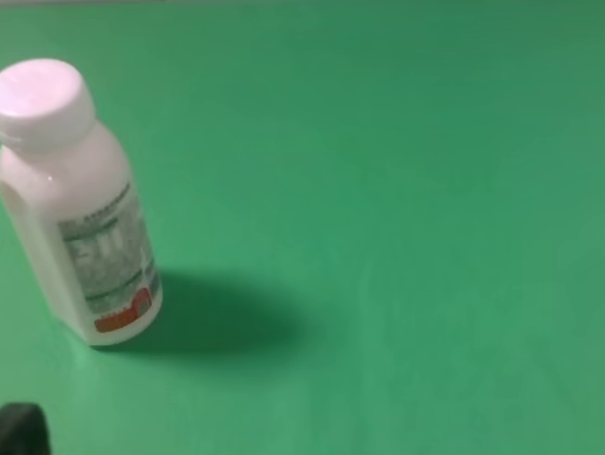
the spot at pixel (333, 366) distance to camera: 41.6cm.
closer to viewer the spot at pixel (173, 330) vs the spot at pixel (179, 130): The spot at pixel (173, 330).
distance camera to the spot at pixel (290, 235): 48.1cm.
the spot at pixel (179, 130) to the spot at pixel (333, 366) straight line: 21.2cm.
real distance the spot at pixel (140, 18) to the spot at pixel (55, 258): 30.7cm.
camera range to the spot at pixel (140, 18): 64.0cm.
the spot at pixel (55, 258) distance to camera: 38.6cm.
